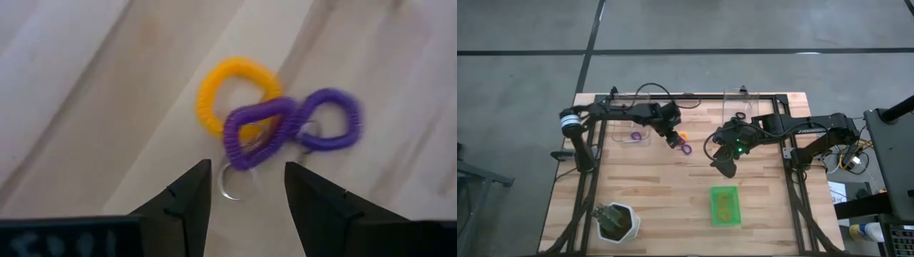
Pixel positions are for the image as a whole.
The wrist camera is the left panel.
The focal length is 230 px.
How close are the fingertips to the orange coiled keychain at pixel (232, 93), distance-wise (meters)? Leave out the unit.
=> 0.059
Estimate how far the tangled purple coiled keychains at pixel (290, 127) sits to the left or right of the gripper tips. I need it in meters. Leave out the unit. Positive means right.
=> 0.029
How far in front of the end effector tip, along its axis, is the tangled purple coiled keychains at pixel (290, 127) (meters)? Leave out the unit.
=> 0.047
